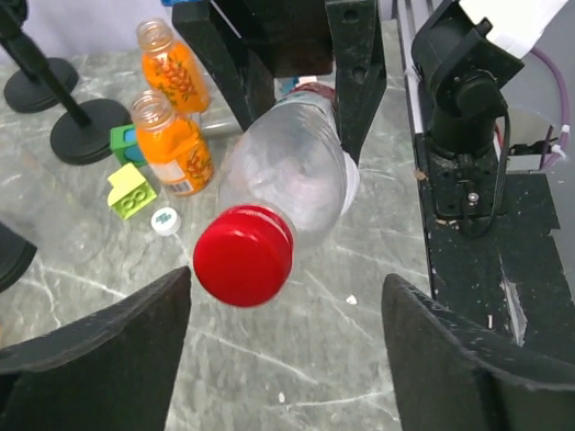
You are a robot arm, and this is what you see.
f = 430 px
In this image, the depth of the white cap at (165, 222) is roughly 47.1 centimetres.
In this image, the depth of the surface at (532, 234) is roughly 39.4 centimetres.
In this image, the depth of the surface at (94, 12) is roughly 68.2 centimetres.
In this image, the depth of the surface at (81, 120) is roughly 56.2 centimetres.
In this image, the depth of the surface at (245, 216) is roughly 14.0 centimetres.
